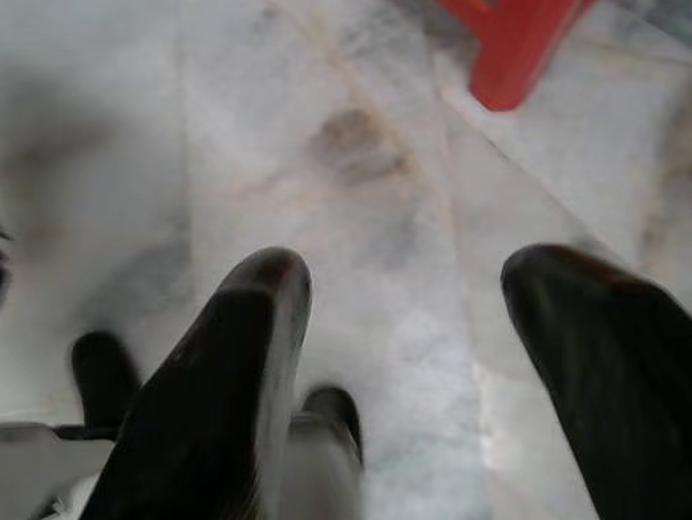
depth from camera for point [332, 144]
Tell me briefly.

Roughly 63.5 cm.

Point [493, 182] — depth? Tell me briefly.

62.9 cm from the camera.

How far away from the viewer does point [509, 67] sit? Answer in a sentence.

I'd say 55.2 cm.

How far into the scene is point [472, 206], counting from the camera? Tell me briefly.

62.6 cm from the camera.

what depth is point [371, 29] at
Tell me briefly.

Estimated at 64.2 cm.

Can you tell if point [209, 154] is more than 31 cm away from the camera?

Yes.

Where along the depth axis is point [690, 152], counting from the camera? Answer in a sentence.

That's 63.9 cm.

